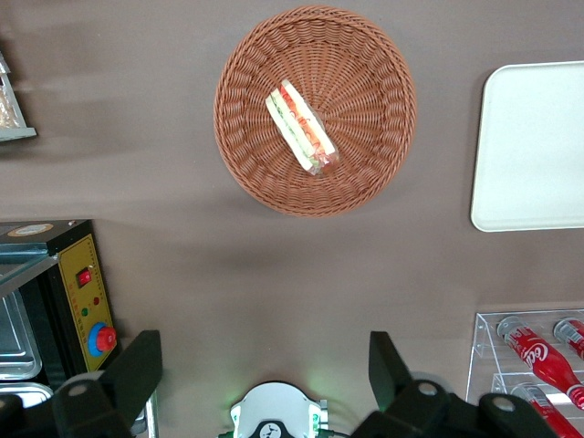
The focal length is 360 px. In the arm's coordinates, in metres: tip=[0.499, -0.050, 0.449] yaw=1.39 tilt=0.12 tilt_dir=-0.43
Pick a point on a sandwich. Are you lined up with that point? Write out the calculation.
Sandwich: at (302, 127)
Where the gripper would land: (293, 181)
Offset right in the image ~ 0.017 m
Offset up in the image ~ 0.087 m
Image right, in the arm's axes = (cos(yaw), sin(yaw)) = (cos(1.39), sin(1.39)) = (0.180, 0.984)
Image up, in the arm's axes = (-sin(yaw), cos(yaw)) = (-0.984, 0.180)
Move = offset right * image right + offset up * image up = 0.017 * (0.180, 0.984) + 0.087 * (-0.984, 0.180) = (-0.083, 0.032) m
Goal = tip + move = (0.499, -0.050) + (-0.083, 0.032) = (0.416, -0.018) m
Distance to move = sqrt((-0.083)**2 + 0.032**2) = 0.089 m
Lined up (within 0.02 m)? 0.089 >= 0.02, so no
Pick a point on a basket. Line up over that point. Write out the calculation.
Basket: at (365, 173)
Where the gripper would land: (293, 181)
Offset right in the image ~ 0.116 m
Offset up in the image ~ 0.013 m
Image right, in the arm's axes = (cos(yaw), sin(yaw)) = (cos(1.39), sin(1.39)) = (0.180, 0.984)
Image up, in the arm's axes = (-sin(yaw), cos(yaw)) = (-0.984, 0.180)
Move = offset right * image right + offset up * image up = 0.116 * (0.180, 0.984) + 0.013 * (-0.984, 0.180) = (0.008, 0.116) m
Goal = tip + move = (0.499, -0.050) + (0.008, 0.116) = (0.507, 0.066) m
Distance to move = sqrt(0.008**2 + 0.116**2) = 0.116 m
Lined up before the move (within 0.02 m)? 0.116 >= 0.02, so no
